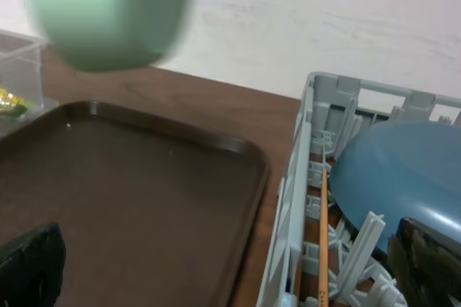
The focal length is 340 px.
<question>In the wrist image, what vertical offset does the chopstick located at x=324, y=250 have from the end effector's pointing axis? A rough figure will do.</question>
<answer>Down: 0.14 metres.</answer>
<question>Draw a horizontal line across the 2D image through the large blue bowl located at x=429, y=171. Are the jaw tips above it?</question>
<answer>No.</answer>
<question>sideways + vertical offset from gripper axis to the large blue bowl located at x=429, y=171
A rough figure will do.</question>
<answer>Right: 0.16 metres, down: 0.07 metres.</answer>
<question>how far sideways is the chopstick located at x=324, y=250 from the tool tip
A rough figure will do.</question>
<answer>Right: 0.09 metres.</answer>
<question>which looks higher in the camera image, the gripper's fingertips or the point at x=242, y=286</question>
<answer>The gripper's fingertips.</answer>
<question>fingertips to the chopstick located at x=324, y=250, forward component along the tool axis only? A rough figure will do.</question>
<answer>About 0.14 metres.</answer>
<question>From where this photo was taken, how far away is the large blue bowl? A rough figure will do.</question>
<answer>About 0.26 metres.</answer>
